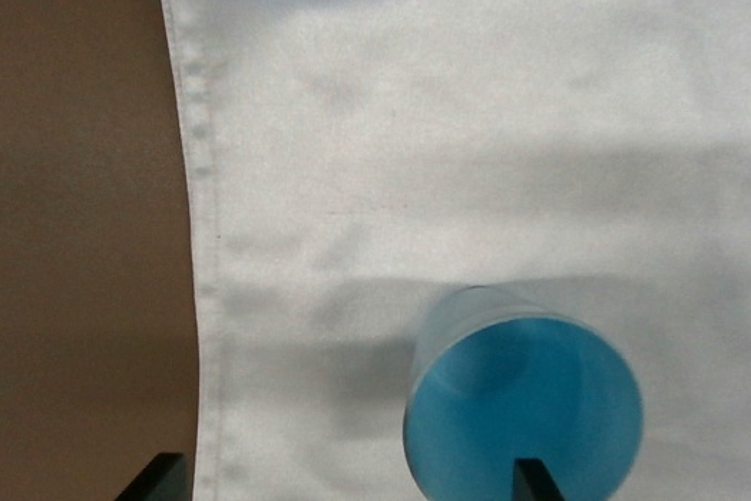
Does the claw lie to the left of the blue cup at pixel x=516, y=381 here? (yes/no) Yes.
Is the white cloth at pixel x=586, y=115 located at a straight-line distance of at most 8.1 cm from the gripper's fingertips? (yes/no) No.
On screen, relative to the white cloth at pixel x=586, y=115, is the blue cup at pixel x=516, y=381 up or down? Down.
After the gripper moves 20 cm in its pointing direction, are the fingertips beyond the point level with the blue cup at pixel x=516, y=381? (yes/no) Yes.
